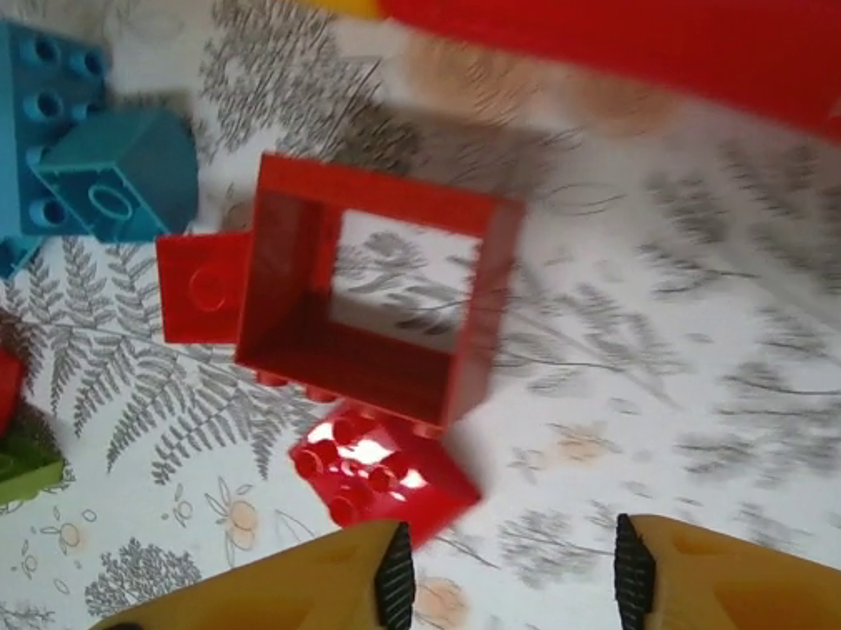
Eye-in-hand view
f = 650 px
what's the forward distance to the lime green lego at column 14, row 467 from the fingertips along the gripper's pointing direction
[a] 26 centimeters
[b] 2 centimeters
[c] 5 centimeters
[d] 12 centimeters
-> d
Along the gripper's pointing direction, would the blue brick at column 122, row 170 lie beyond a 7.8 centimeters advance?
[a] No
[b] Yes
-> b
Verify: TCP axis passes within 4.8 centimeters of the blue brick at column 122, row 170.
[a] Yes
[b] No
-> b
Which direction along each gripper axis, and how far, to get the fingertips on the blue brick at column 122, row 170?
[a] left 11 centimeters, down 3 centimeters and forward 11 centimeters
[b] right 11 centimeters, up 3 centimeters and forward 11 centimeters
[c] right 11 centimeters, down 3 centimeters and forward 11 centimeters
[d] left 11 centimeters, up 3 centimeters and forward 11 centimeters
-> d
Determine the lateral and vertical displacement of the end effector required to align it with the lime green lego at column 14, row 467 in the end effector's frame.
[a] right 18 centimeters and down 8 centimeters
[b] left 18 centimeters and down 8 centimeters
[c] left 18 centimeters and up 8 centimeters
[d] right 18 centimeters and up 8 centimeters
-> b
